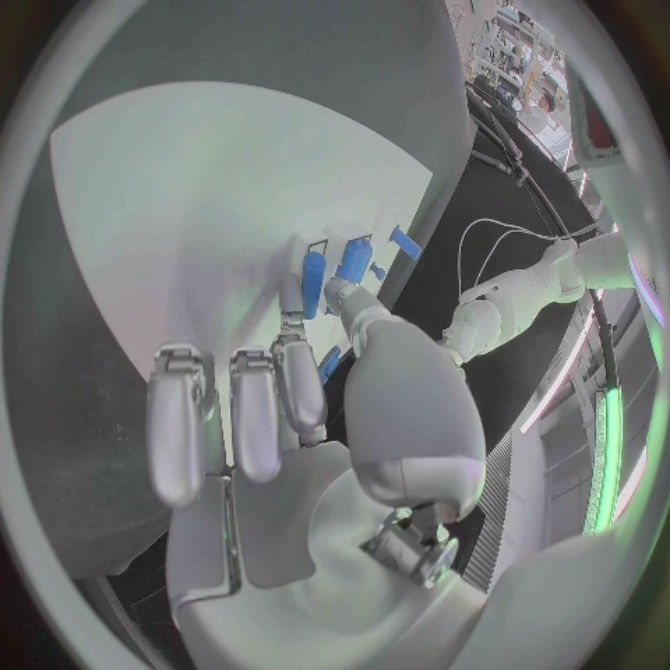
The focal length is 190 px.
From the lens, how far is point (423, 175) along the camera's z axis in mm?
222

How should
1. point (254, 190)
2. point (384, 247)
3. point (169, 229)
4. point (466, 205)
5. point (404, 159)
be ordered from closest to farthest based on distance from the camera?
1. point (169, 229)
2. point (254, 190)
3. point (404, 159)
4. point (384, 247)
5. point (466, 205)

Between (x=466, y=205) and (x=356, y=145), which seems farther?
(x=466, y=205)

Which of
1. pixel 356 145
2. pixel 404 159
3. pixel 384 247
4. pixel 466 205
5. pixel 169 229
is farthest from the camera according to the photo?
pixel 466 205

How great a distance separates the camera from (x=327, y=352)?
33.5cm

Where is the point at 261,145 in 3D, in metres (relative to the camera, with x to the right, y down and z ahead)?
(-0.030, -0.068, 0.066)

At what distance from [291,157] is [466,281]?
72.2 centimetres

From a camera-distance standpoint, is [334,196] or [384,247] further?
[384,247]

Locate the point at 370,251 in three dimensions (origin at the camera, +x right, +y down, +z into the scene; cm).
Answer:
(3.5, -5.6, 15.1)

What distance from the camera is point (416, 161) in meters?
0.18

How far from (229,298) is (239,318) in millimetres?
19

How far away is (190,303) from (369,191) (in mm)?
157

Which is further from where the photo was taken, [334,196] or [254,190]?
[334,196]

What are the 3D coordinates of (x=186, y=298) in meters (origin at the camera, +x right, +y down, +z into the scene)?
(-0.072, -0.015, 0.079)

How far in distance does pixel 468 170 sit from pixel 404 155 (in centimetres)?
57.7

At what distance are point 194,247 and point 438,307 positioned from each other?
78.2 cm

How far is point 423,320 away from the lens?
723 millimetres

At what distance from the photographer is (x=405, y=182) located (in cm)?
19.2

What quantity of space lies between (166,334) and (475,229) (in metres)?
0.79

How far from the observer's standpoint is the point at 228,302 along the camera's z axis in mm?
104

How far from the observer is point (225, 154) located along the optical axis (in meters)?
0.06

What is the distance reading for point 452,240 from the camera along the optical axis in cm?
55.5

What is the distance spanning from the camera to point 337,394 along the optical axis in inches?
38.82
